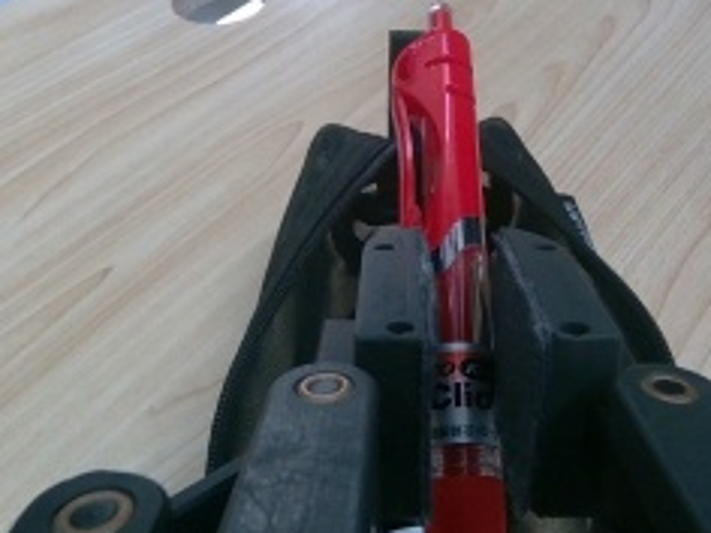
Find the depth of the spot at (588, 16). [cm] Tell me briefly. About 31.6 centimeters.
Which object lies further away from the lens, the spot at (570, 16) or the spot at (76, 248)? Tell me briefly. The spot at (570, 16), I'd say.
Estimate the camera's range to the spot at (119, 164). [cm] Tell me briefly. Approximately 27.7 centimeters.
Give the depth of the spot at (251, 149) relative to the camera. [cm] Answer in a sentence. That's 27.7 centimeters.
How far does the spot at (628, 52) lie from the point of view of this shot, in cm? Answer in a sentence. The camera is 29.7 centimeters from the spot at (628, 52).
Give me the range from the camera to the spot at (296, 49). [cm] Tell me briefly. 31.5 centimeters.
